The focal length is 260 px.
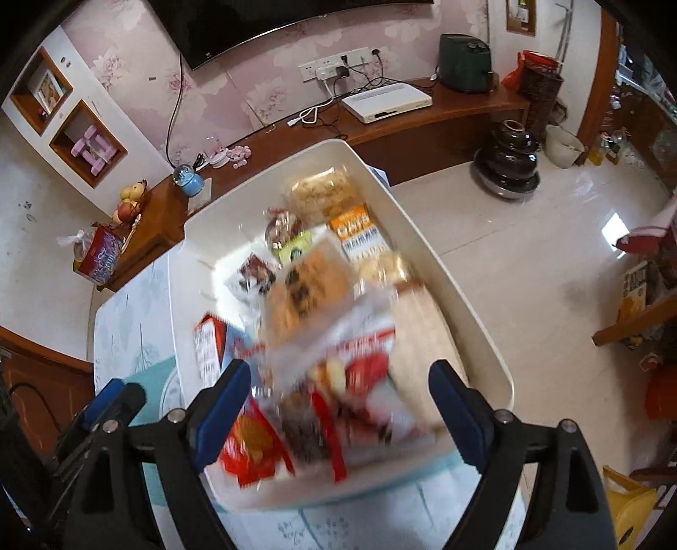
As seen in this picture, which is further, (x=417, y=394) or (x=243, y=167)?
(x=243, y=167)

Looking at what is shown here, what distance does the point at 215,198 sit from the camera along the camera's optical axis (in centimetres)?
89.0

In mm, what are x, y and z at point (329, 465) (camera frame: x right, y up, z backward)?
(-7, -128, -159)

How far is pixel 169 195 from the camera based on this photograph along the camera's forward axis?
0.842 metres

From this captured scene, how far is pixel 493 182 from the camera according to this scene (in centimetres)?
94.9

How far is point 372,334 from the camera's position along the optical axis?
0.180 m

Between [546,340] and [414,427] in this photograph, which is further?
[546,340]

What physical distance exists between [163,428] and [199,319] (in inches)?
8.46

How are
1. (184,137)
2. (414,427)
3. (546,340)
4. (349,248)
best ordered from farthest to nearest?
(184,137), (546,340), (349,248), (414,427)

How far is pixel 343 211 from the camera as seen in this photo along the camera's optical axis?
0.294m

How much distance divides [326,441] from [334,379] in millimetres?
46

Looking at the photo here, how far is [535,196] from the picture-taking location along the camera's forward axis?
3.186 ft

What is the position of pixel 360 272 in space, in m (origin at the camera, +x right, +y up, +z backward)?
(0.019, 0.017, -0.230)

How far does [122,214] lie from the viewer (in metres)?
0.745

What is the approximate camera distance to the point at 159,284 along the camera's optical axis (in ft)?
1.228

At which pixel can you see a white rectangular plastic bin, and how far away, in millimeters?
(478,338), 163 millimeters

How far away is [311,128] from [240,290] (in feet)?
3.024

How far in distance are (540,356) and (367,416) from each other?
0.942 metres
